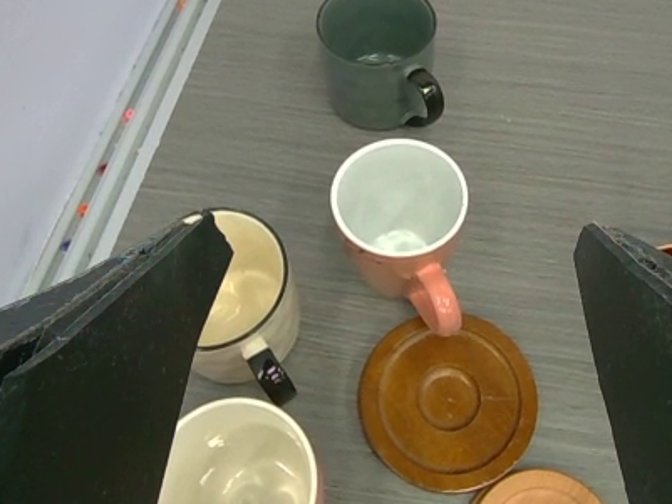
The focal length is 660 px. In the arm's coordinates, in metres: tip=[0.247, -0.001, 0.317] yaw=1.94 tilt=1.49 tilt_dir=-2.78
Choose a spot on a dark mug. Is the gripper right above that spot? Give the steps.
Dark mug: at (374, 24)
Going straight down, the gripper lands at: (399, 473)
Gap right in the image: about -0.020 m
Gap up in the image: about 0.331 m
Image right, in the arm's axes = (cos(yaw), sin(yaw)) = (cos(1.94), sin(1.94)) = (-0.361, 0.933)
Image up, in the arm's axes = (-sin(yaw), cos(yaw)) = (-0.933, -0.361)
Move = gap right * image right + gap up * image up = -0.020 * (-0.361, 0.933) + 0.331 * (-0.933, -0.361) = (-0.302, -0.138) m
New position = tip + move = (0.247, -0.001) + (-0.302, -0.138) = (-0.055, -0.139) m
Length of the move = sqrt((-0.302)^2 + (-0.138)^2) = 0.332 m
Lined up (within 0.02 m)? 0.332 >= 0.02, so no
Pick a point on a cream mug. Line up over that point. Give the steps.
Cream mug: at (248, 335)
Going straight down, the gripper lands at: (399, 473)
Gap right in the image: about -0.081 m
Gap up in the image: about 0.058 m
Image right, in the arm's axes = (cos(yaw), sin(yaw)) = (cos(1.94), sin(1.94)) = (-0.361, 0.933)
Image up, in the arm's axes = (-sin(yaw), cos(yaw)) = (-0.933, -0.361)
Move = gap right * image right + gap up * image up = -0.081 * (-0.361, 0.933) + 0.058 * (-0.933, -0.361) = (-0.025, -0.097) m
New position = tip + move = (0.247, -0.001) + (-0.025, -0.097) = (0.222, -0.098) m
Length of the move = sqrt((-0.025)^2 + (-0.097)^2) = 0.100 m
Already lined up (within 0.02 m)? 0.100 >= 0.02, so no
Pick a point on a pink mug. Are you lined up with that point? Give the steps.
Pink mug: at (401, 196)
Going straight down, the gripper lands at: (399, 473)
Gap right in the image: about 0.001 m
Gap up in the image: about 0.167 m
Image right, in the arm's axes = (cos(yaw), sin(yaw)) = (cos(1.94), sin(1.94)) = (-0.361, 0.933)
Image up, in the arm's axes = (-sin(yaw), cos(yaw)) = (-0.933, -0.361)
Move = gap right * image right + gap up * image up = 0.001 * (-0.361, 0.933) + 0.167 * (-0.933, -0.361) = (-0.156, -0.059) m
New position = tip + move = (0.247, -0.001) + (-0.156, -0.059) = (0.091, -0.060) m
Length of the move = sqrt((-0.156)^2 + (-0.059)^2) = 0.167 m
Lined up (within 0.02 m)? 0.167 >= 0.02, so no
